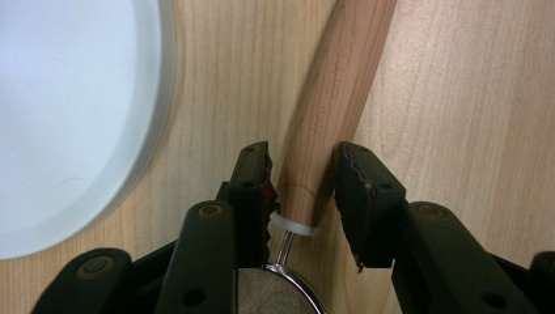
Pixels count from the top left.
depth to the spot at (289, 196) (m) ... 0.100
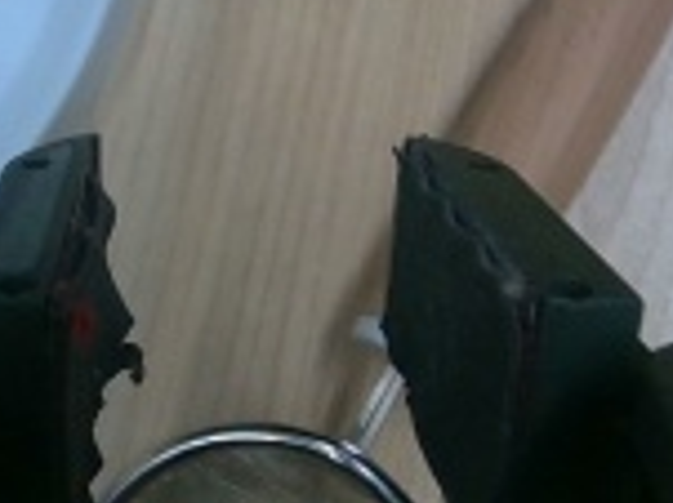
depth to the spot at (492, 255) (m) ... 0.086
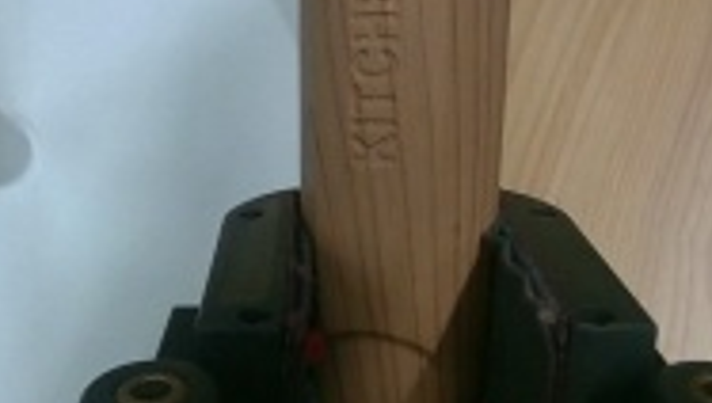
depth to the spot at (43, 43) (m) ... 0.249
